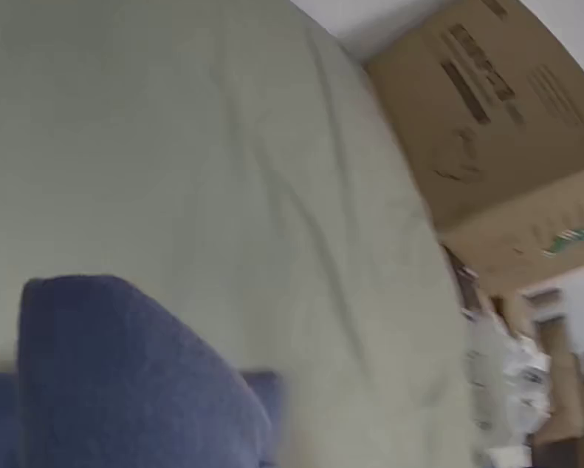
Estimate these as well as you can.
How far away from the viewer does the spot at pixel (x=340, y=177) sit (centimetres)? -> 57.7 cm
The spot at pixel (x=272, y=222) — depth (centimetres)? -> 38.4 cm
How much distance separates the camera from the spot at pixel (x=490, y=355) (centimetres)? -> 81.0 cm
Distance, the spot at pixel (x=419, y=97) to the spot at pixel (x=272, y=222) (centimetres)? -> 84.2 cm
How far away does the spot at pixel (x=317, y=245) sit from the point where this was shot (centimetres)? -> 43.3 cm
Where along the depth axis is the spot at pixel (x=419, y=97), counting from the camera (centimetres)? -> 106.3 cm
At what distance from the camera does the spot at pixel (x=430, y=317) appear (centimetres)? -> 65.6 cm
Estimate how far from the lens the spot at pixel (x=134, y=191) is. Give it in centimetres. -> 26.9 cm
